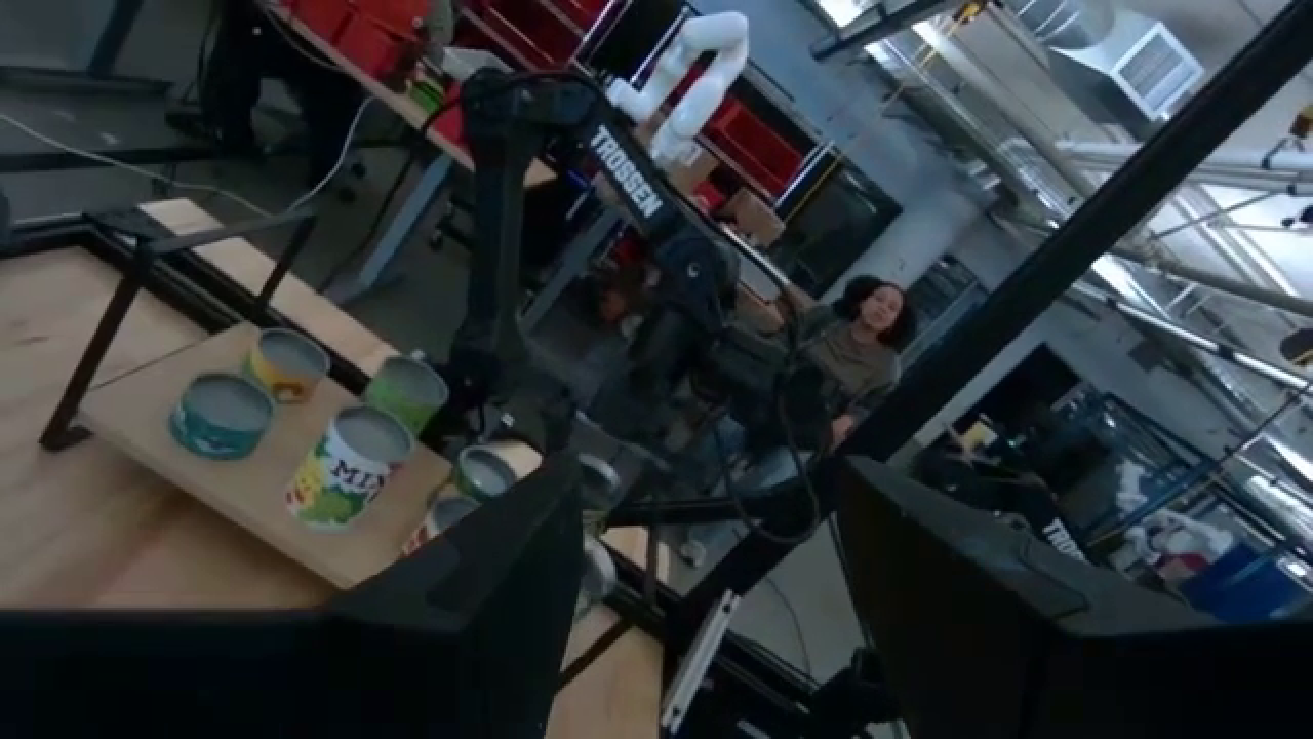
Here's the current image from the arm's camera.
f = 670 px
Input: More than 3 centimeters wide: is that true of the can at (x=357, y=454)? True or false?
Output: True.
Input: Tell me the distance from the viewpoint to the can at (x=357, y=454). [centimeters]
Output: 48 centimeters.
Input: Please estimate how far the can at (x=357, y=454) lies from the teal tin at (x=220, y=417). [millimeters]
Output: 115 millimeters.
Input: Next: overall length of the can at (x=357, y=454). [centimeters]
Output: 10 centimeters.
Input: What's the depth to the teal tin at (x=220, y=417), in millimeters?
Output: 493 millimeters.
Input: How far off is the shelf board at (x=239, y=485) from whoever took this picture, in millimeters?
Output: 495 millimeters.
